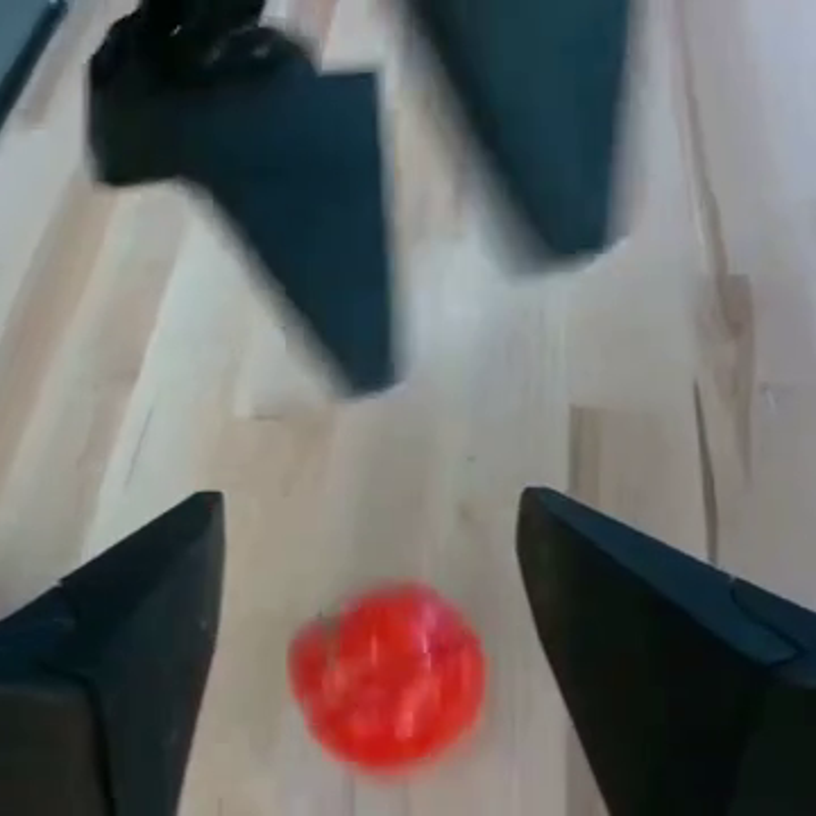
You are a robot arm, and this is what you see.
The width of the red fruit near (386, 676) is 2.0 inches.
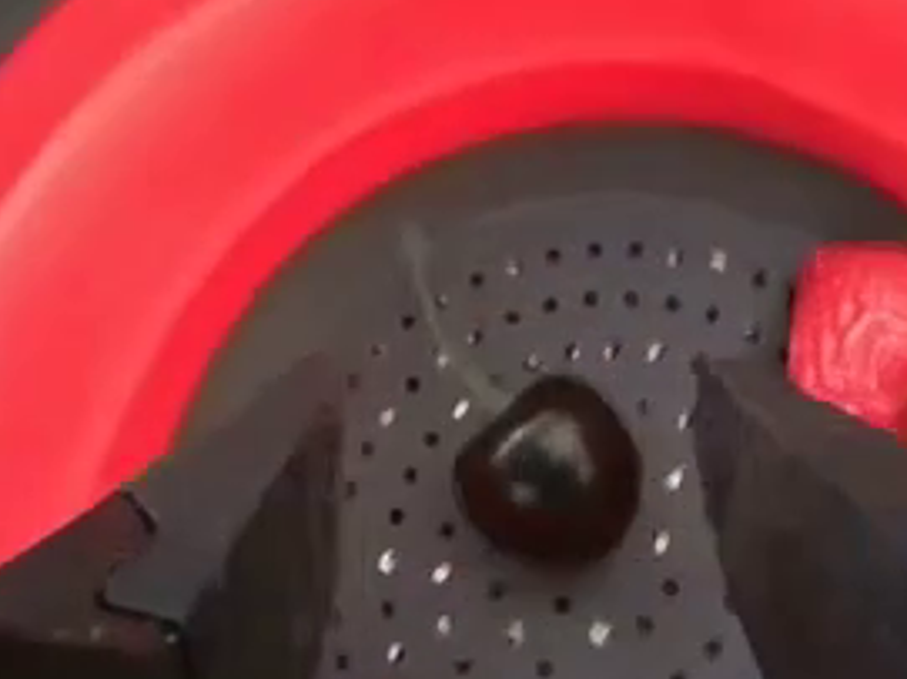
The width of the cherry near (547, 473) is 1.0 inches.
